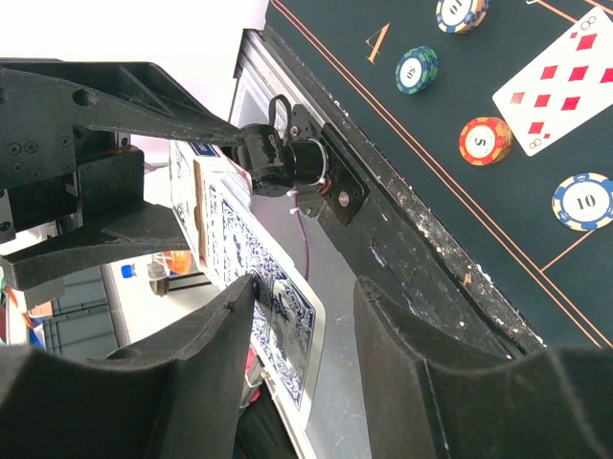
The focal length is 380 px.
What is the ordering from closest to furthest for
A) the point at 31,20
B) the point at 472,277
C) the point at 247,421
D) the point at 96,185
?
the point at 96,185, the point at 472,277, the point at 31,20, the point at 247,421

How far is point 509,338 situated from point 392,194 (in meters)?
0.196

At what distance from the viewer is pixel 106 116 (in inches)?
7.22

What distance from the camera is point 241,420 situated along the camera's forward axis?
1.105 m

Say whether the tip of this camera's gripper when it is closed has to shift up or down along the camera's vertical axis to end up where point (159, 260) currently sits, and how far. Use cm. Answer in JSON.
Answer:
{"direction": "down", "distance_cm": 3.9}

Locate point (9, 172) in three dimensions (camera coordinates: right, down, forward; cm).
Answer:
(-14.4, -3.0, 18.0)

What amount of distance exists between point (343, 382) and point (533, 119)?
45.7 centimetres

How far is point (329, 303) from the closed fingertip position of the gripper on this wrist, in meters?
0.451

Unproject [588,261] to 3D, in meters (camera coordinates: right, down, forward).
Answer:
(0.213, 0.021, 0.281)

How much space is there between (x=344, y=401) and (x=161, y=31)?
663 millimetres

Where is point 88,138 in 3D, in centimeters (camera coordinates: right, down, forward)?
(-12.4, -5.4, 21.2)

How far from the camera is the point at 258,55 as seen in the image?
0.660 meters

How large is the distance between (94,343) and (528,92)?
2422 mm

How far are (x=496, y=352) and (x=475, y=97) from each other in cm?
24.2

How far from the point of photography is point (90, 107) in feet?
0.589

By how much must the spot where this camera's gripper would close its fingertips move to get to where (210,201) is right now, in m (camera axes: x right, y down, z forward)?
(-0.044, -0.035, 0.028)

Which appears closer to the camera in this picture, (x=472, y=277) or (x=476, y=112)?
(x=476, y=112)

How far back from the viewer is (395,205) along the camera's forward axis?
17.61 inches

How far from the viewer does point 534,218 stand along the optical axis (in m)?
0.309

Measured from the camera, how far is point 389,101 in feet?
1.379

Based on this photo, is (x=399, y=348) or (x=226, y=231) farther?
(x=226, y=231)

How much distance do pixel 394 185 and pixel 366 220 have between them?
2.63 inches

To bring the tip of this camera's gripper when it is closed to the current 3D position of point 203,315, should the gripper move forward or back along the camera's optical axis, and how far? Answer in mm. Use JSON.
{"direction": "back", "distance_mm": 49}

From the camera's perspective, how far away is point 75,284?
228.2cm

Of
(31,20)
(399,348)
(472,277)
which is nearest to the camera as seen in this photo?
(399,348)

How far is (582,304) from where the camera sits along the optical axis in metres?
0.289

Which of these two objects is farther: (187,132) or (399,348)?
(187,132)
